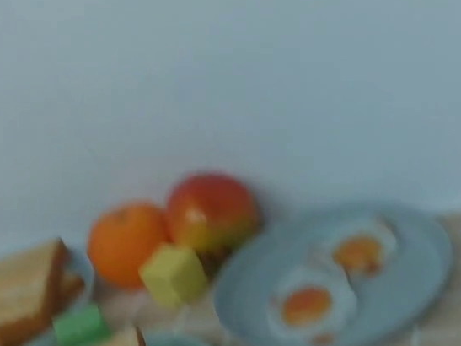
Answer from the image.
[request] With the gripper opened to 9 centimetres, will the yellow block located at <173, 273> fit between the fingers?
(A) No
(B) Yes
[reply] B
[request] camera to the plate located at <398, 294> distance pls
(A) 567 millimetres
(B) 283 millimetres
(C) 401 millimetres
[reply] A
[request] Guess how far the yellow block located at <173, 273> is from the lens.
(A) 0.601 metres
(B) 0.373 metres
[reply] A
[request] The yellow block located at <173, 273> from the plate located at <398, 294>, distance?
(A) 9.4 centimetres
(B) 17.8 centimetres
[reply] B
